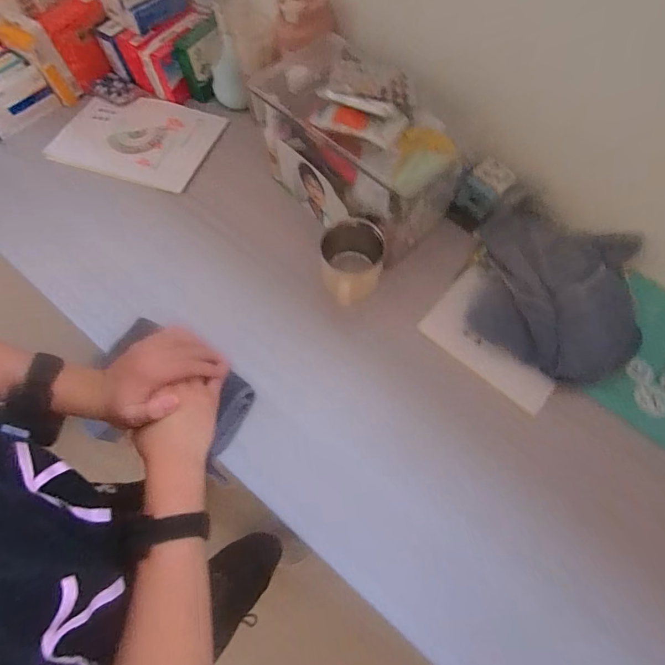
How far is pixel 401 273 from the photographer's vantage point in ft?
1.762

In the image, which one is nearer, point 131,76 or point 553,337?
point 553,337

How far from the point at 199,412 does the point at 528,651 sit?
40.4 centimetres

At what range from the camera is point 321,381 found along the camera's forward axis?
0.494m

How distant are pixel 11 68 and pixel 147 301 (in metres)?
0.452

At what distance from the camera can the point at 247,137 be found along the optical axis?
0.632 metres

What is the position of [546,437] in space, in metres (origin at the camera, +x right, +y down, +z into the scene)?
(0.256, 0.125, 0.455)

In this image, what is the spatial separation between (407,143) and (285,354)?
300 mm

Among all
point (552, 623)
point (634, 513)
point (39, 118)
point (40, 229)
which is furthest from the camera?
point (39, 118)

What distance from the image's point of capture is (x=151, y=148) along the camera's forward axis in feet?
2.047

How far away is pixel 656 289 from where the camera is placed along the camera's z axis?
510 mm

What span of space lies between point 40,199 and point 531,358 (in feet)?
2.503

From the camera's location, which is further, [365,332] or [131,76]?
[131,76]

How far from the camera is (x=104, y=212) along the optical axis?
58.6 cm

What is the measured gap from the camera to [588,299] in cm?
47.4

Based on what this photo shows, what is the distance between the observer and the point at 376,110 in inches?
16.66

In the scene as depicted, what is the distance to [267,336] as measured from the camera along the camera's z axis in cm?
52.1

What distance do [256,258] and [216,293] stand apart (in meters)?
0.080

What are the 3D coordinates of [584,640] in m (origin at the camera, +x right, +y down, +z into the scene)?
(0.245, 0.299, 0.370)

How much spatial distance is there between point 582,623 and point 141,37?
99.1 cm

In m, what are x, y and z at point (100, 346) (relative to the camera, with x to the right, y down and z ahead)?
(-0.304, 0.018, 0.498)

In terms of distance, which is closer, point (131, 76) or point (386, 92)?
point (386, 92)

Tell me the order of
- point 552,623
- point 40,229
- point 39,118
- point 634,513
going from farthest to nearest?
point 39,118 → point 40,229 → point 634,513 → point 552,623
